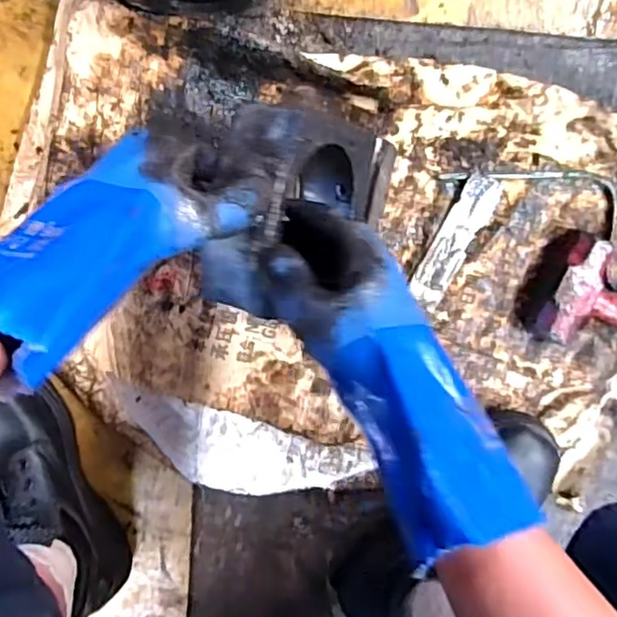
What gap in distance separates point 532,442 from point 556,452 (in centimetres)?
2.4

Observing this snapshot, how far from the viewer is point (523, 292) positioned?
0.631m

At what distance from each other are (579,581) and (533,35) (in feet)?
1.497

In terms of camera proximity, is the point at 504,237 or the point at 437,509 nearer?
the point at 437,509

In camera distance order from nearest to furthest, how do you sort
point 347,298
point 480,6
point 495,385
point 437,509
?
1. point 437,509
2. point 347,298
3. point 480,6
4. point 495,385

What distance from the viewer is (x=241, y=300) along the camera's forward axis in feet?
1.458

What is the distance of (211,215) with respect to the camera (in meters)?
0.351

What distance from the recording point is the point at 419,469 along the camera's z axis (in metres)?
0.327

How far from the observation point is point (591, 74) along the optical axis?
58.6 cm

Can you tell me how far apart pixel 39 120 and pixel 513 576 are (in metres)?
0.482

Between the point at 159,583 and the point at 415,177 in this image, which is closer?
the point at 415,177

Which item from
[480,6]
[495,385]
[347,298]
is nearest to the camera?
[347,298]

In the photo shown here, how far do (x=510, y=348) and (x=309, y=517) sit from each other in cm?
26.0

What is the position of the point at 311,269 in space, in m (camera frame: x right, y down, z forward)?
(0.000, -0.028, 0.399)

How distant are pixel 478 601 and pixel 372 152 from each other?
32.5cm

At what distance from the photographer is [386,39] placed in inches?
22.03

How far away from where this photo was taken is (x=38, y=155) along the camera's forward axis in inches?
20.17

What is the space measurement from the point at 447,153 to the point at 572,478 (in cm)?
33.7

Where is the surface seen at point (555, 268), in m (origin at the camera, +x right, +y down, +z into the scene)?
(0.228, -0.045, 0.616)

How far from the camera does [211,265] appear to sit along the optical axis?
1.449 feet

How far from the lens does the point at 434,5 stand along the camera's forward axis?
0.555 m

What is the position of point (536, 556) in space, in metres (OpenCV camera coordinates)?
(0.108, 0.117, 0.349)
